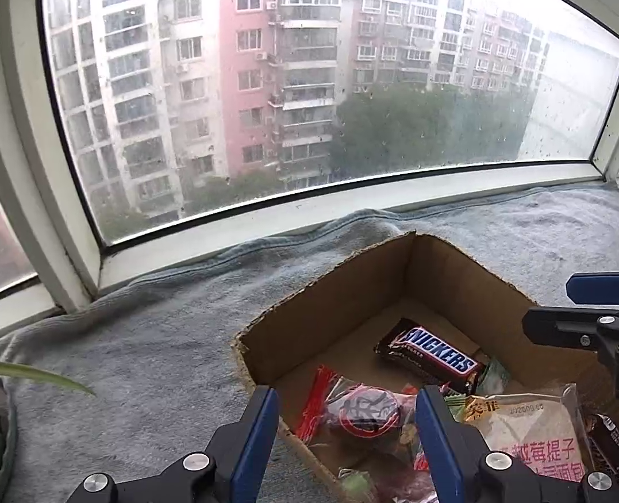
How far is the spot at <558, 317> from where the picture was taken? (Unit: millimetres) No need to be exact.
123 mm
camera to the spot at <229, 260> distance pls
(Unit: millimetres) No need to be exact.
318 mm
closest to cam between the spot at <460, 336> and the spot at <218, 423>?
The spot at <218, 423>
